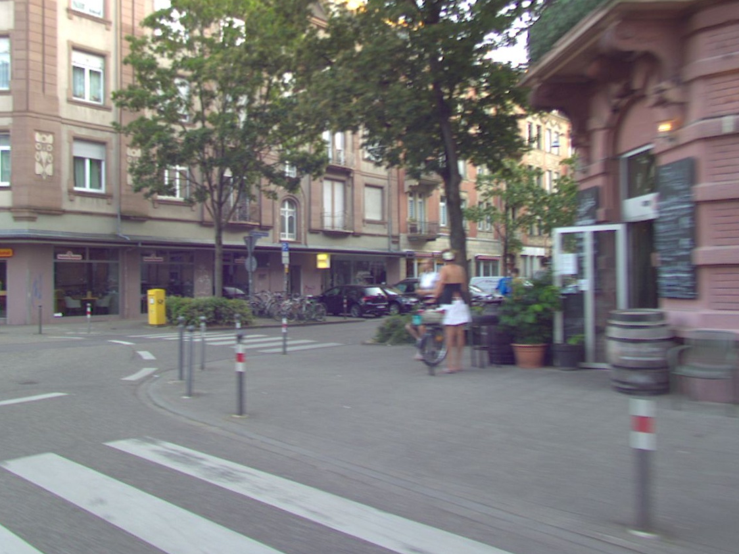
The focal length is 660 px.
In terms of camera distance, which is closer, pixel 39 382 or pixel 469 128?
pixel 39 382

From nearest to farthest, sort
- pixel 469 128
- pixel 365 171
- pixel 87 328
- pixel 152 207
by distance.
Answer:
pixel 469 128
pixel 87 328
pixel 152 207
pixel 365 171

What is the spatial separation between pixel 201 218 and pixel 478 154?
1478 centimetres

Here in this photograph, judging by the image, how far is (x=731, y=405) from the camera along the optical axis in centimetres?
755

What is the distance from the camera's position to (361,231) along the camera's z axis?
38452 millimetres

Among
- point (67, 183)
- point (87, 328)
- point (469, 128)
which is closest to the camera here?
point (469, 128)

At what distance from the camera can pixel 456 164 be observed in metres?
17.0

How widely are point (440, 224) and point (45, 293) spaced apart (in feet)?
91.6

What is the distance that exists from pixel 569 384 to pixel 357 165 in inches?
1197

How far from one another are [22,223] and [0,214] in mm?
907

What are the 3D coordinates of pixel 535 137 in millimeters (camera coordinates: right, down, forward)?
(3876, -3233, 16376)

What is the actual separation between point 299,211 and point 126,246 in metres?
11.4

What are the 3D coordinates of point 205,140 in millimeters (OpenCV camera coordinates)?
(-5344, -4328, 20801)

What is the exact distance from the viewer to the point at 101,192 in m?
25.5

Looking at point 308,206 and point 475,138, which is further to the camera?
point 308,206

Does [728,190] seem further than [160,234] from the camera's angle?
No

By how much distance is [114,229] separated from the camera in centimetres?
2562

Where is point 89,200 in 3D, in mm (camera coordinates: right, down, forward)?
(-11187, -2977, 24846)

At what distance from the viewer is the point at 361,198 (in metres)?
38.6

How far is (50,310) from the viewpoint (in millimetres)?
23285

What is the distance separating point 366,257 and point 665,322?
3069cm

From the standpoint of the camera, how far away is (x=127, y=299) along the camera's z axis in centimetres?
2589

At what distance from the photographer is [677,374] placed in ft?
27.1
